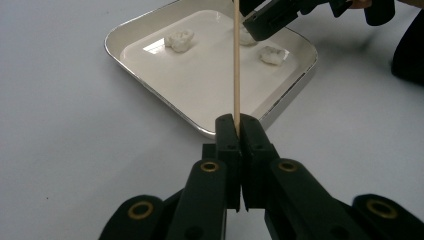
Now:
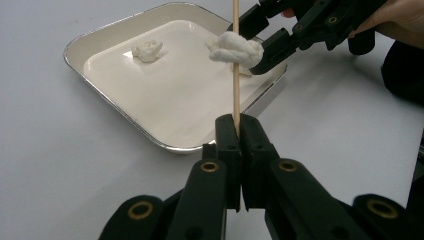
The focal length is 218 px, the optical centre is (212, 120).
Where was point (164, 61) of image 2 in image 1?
[195, 51]
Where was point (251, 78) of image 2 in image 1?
[280, 67]
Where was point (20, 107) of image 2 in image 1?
[67, 94]
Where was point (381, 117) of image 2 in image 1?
[410, 107]
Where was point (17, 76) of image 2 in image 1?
[61, 65]
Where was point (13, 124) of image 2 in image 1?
[63, 110]
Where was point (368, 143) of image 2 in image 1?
[398, 132]
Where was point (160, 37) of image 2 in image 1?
[189, 27]
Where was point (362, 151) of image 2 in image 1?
[392, 139]
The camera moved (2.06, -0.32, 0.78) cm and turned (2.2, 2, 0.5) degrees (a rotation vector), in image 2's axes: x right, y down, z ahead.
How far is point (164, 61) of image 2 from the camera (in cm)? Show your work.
In image 1: (195, 51)
Lens distortion: small
Without the rotation = (195, 51) rotated by (-2.2, -2, -0.5) degrees = (187, 60)
Shift in x = 187 - 164 = 23 px
Pixels from centre = 187 - 212 = -25 px
Depth = (focal length * move right - pixels from centre * move ahead) / shift = (218 * 2.06 - (-25) * 0.78) / 23 = (449.08 - (-19.5)) / 23 = 468.58 / 23 = 20.4 cm
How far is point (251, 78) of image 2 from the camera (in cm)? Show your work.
In image 1: (280, 67)
Lens distortion: small
Without the rotation = (280, 67) rotated by (-2.2, -2, -0.5) degrees = (271, 76)
Shift in x = 271 - 251 = 20 px
Pixels from centre = 271 - 212 = 59 px
Depth = (focal length * move right - pixels from centre * move ahead) / shift = (218 * 2.06 - 59 * 0.78) / 20 = (449.08 - 46.02) / 20 = 403.06 / 20 = 20.2 cm
